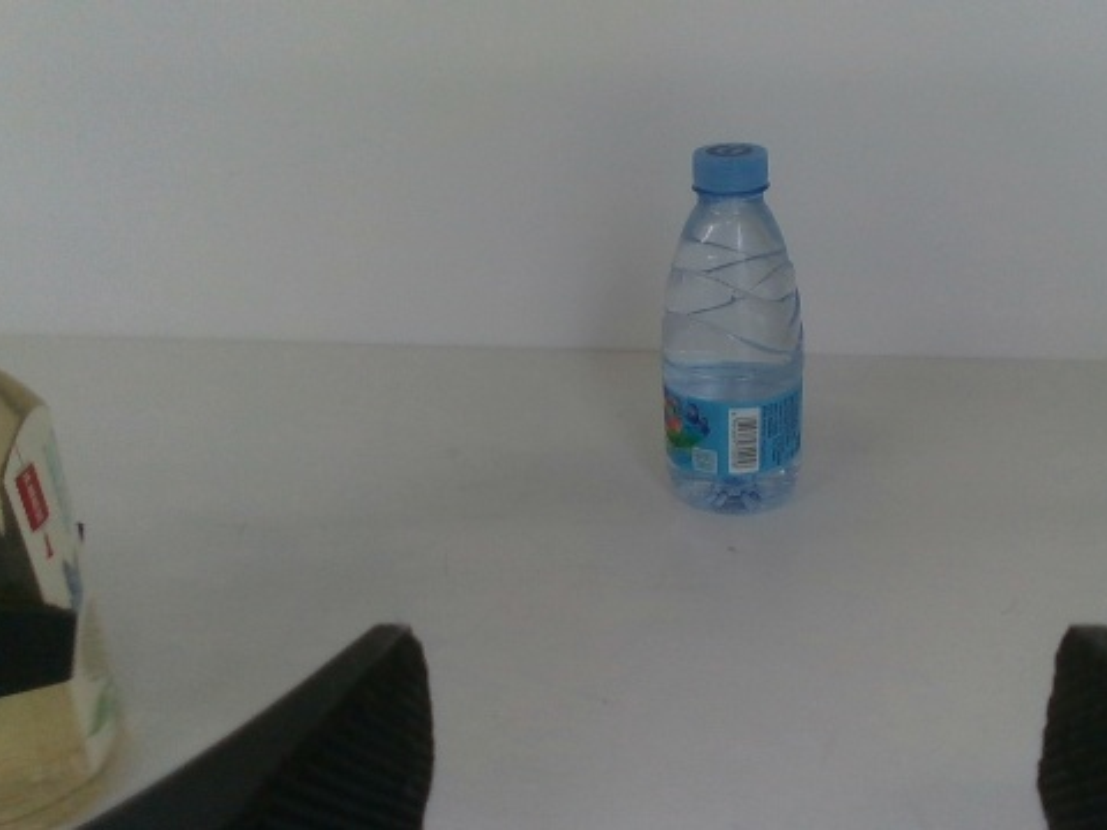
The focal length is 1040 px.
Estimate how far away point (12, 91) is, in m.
0.627
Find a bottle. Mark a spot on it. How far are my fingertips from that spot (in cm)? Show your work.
Where the fingertips would meet: pixel (743, 692), depth ≈ 11.9 cm
Bottle: pixel (729, 319), depth ≈ 45.3 cm
Forward = object depth − fingertip depth = 45.3 − 11.9 = 33.4 cm
Right of the fingertips ≈ 1.3 cm
Down from the fingertips ≈ -7.3 cm
Straight-line distance = √(forward² + right² + down²) = √(33.4² + 1.3² + (-7.3)²) = 34.2 cm
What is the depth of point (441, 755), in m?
0.364
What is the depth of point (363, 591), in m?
0.445
